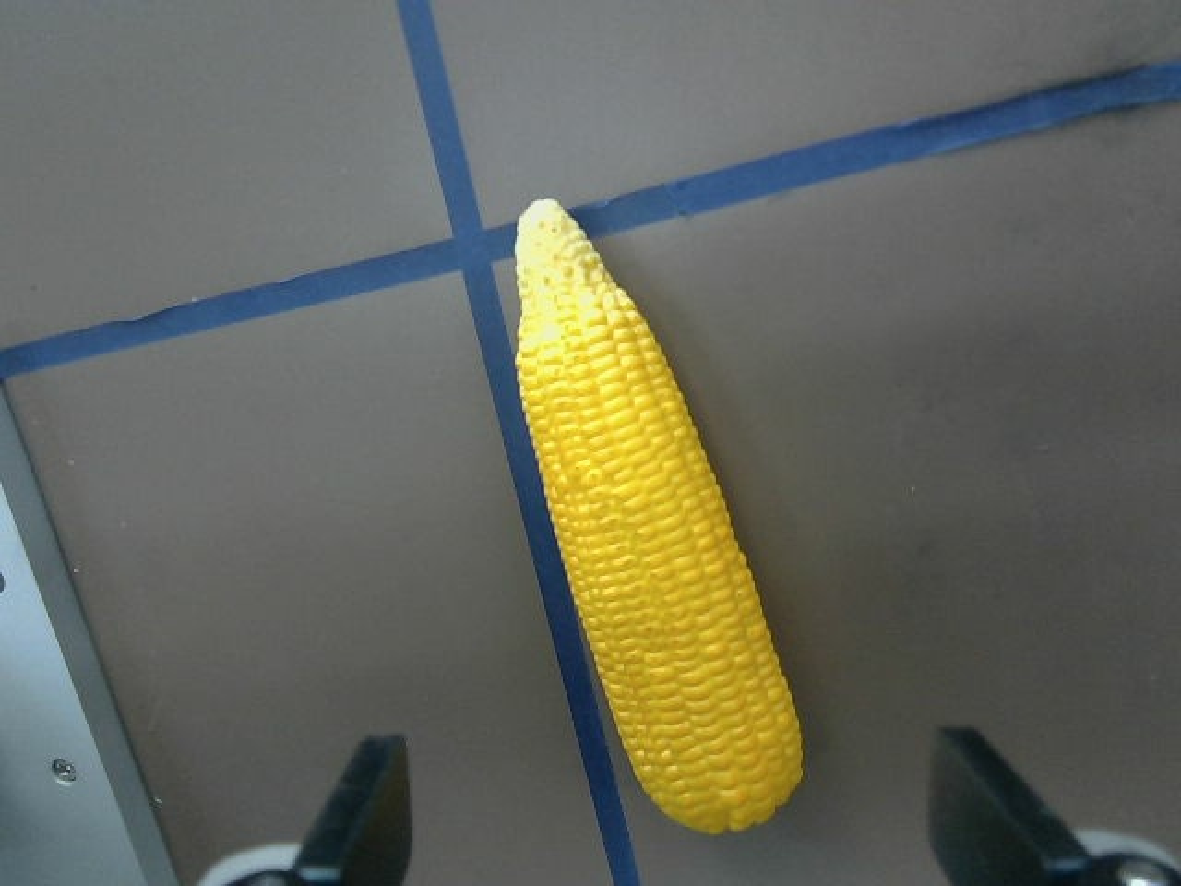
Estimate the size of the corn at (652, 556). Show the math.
True span ≈ 18.1 cm
Edges: (536, 201), (741, 828)
Span in pixels = √((741 − 536)² + (828 − 201)²) = 660 px
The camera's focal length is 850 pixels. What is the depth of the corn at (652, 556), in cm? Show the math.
Depth = focal length × true span / span in pixels = 850 × 18.1 / 660 = 23.3 cm
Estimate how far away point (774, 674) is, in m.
0.240
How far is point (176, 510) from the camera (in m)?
0.306
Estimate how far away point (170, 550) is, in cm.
31.0
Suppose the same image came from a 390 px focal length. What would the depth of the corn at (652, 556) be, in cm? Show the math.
Depth = focal length × true span / span in pixels = 390 × 18.1 / 660 = 10.7 cm
